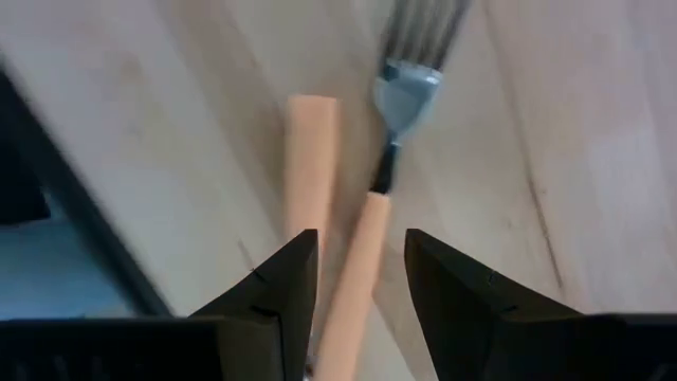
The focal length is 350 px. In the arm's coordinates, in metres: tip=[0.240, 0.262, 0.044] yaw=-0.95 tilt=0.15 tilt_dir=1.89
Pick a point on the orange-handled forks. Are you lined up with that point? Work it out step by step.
Orange-handled forks: at (360, 264)
Spot straight below the gripper: (376, 205)
Gap right in the image ≈ -0.006 m
Gap up in the image ≈ -0.028 m
Image right, in the arm's axes = (cos(yaw), sin(yaw)) = (cos(-0.95), sin(-0.95)) = (0.582, -0.813)
Image up, in the arm's axes = (-sin(yaw), cos(yaw)) = (0.813, 0.582)
Move = gap right · image right + gap up · image up = -0.006 · (0.582, -0.813) + (-0.028) · (0.813, 0.582) = (-0.026, -0.011) m
New position = tip + move = (0.240, 0.262) + (-0.026, -0.011) = (0.214, 0.251) m
Length of the move = √((-0.026)² + (-0.011)²) = 0.028 m
Lined up (within 0.02 m)? 0.028 ≥ 0.02, so no
